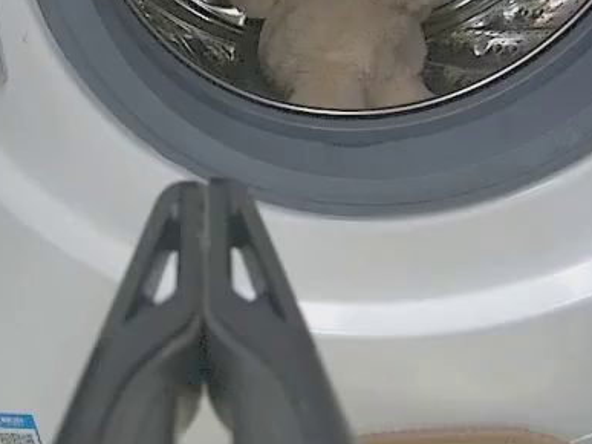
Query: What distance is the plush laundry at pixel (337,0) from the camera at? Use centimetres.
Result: 58.5
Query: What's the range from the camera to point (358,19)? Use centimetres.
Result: 58.5
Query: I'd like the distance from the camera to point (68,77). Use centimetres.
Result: 37.4
